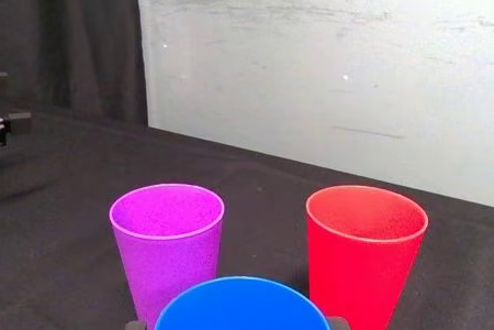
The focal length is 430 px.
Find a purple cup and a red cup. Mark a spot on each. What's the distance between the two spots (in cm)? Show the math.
Purple cup: at (166, 226), depth ≈ 27.8 cm
Red cup: at (391, 223), depth ≈ 25.7 cm
Gap across the image ≈ 13.6 cm
Depth gap = 27.8 - 25.7 = 2.1 cm
Straight-line distance = √(gap across the image² + depth gap²) = √(13.6² + 2.1²) = 13.8 cm
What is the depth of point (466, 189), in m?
0.69
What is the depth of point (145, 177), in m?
0.48
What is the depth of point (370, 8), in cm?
67.1
